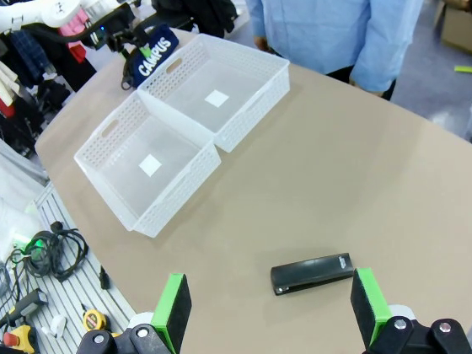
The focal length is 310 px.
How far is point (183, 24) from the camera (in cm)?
199.7
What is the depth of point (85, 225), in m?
0.59
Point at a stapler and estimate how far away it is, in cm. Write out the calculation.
Location: (312, 272)
Endpoints: (272, 282), (351, 263)
Apparent size = √((351 − 272)² + (282 − 263)²) = 81 px
Actual size ≈ 11.3 cm
Distance = focal length × actual size / apparent size = 310 × 11.3 / 81 = 43.2 cm
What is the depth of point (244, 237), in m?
0.49
